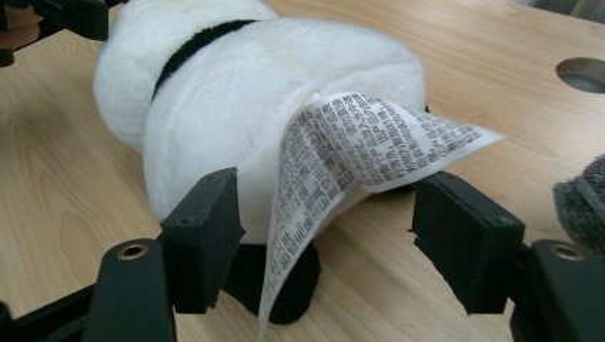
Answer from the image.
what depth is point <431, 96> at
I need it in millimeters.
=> 271 millimeters
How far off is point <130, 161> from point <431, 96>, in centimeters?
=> 26.8 centimeters
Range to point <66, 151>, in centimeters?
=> 28.4 centimeters
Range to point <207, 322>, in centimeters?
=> 18.1 centimeters
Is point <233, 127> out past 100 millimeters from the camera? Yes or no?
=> Yes
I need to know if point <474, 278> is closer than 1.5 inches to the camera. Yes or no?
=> No
